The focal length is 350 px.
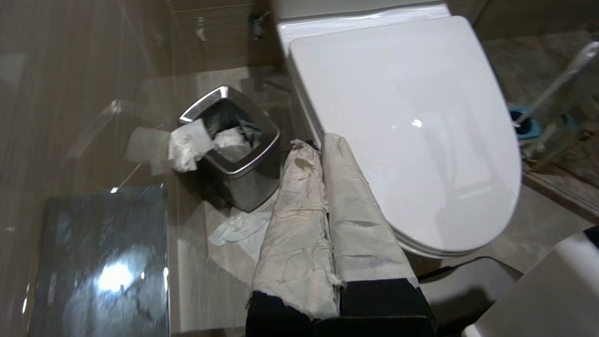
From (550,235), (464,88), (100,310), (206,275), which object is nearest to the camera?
(100,310)

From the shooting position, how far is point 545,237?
3.422 feet

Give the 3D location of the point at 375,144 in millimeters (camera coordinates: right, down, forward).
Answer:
(137, -44, 633)

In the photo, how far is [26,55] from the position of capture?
30.3cm

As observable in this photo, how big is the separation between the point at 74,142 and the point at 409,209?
0.495 m

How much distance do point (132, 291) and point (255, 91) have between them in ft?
3.398

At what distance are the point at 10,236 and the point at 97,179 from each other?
0.517 ft

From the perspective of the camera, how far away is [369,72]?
2.297ft

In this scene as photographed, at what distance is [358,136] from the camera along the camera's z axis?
640 mm

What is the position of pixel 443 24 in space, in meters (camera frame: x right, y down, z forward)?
(0.317, -0.316, 0.765)

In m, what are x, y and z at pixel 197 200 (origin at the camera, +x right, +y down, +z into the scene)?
(-0.287, 0.091, 0.959)

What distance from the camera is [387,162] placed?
62.1cm

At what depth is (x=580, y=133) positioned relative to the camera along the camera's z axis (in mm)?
883

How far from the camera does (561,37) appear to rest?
134.7 cm

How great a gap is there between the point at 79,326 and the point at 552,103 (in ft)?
3.705

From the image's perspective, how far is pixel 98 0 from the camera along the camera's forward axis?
48.2 cm

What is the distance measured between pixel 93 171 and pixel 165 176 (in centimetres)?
29.6

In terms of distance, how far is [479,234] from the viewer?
1.855 ft

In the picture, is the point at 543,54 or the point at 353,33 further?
the point at 543,54

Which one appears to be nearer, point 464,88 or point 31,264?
point 31,264

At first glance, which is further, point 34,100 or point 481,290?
point 481,290

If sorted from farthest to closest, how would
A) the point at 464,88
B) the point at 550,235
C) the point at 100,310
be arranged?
the point at 550,235 > the point at 464,88 > the point at 100,310

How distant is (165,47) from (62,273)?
0.714 meters
